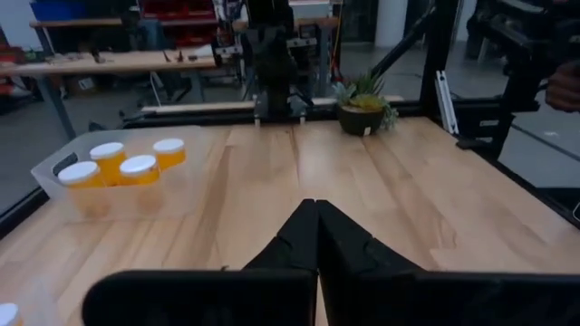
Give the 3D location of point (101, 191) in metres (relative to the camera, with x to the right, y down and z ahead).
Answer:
(-0.245, 0.033, 0.374)

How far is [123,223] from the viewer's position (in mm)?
392

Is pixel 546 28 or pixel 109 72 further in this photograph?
pixel 109 72

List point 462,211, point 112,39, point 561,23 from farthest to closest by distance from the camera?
point 112,39, point 561,23, point 462,211

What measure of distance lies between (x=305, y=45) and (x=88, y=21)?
3893mm

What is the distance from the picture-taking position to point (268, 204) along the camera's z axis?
421mm

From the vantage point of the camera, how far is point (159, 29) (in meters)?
3.350

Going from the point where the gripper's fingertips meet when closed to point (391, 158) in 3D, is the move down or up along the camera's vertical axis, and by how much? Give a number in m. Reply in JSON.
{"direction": "up", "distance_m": 0.033}

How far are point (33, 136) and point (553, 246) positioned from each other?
415.4 cm

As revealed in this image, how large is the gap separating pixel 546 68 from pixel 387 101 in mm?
384

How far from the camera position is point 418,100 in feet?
2.419

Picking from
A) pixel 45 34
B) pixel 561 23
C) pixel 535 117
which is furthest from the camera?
pixel 45 34

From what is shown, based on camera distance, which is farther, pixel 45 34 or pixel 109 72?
pixel 45 34

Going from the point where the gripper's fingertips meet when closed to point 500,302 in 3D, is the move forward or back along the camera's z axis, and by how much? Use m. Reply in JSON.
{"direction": "back", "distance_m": 0.073}

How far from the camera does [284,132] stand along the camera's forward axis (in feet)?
2.119

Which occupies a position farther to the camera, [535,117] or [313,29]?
[535,117]

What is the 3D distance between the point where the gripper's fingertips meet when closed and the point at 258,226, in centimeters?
28.2

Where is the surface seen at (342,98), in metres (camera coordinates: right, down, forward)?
(0.106, -0.143, 0.622)

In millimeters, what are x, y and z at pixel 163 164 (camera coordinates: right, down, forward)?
(-190, -2, 432)

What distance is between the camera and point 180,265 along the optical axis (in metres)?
0.325

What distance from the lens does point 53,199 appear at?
378 mm

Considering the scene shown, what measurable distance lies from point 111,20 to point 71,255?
378.9 cm

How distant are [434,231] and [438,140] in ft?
0.931

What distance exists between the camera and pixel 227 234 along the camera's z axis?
36.7 centimetres

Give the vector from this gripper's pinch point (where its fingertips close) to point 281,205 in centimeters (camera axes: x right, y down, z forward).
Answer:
(-2.5, 3.7, 30.8)

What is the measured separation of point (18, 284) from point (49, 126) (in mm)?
3997

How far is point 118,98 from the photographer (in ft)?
12.211
